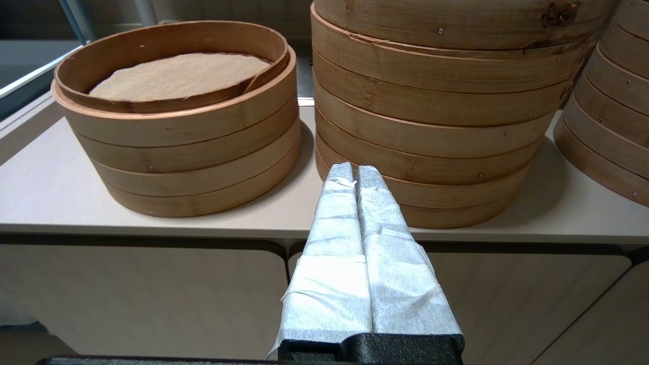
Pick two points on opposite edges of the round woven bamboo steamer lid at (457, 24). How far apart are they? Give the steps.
Actual size ≈ 20.8 cm
Edge pixels: (334, 24), (600, 24)
Size in pixels = 600 − 334 = 266 px
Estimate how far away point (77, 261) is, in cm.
44.6
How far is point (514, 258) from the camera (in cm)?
39.8
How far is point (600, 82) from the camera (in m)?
0.399
